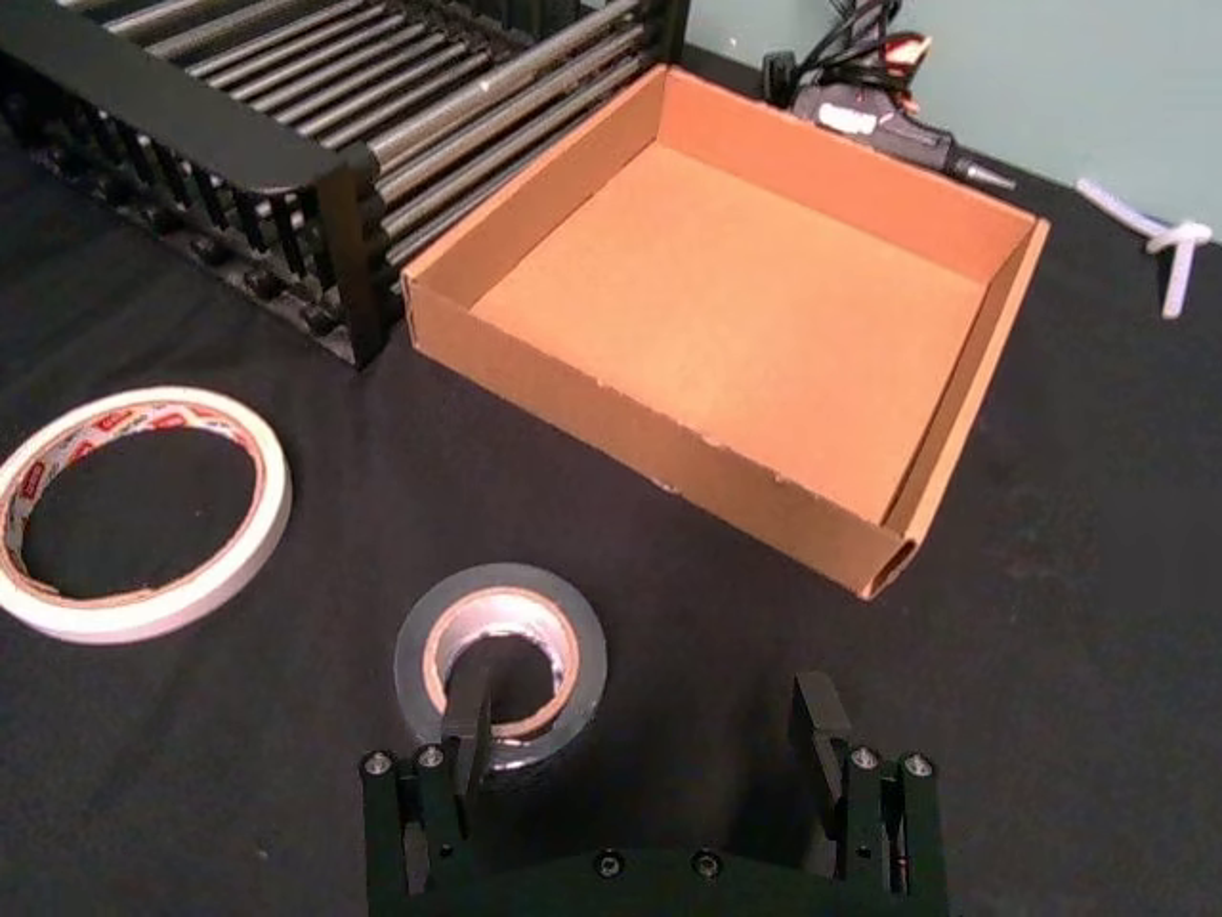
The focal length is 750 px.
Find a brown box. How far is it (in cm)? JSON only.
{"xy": [760, 310], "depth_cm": 33.4}
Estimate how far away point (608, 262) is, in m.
0.343
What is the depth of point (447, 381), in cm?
29.6
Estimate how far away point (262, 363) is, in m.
0.293
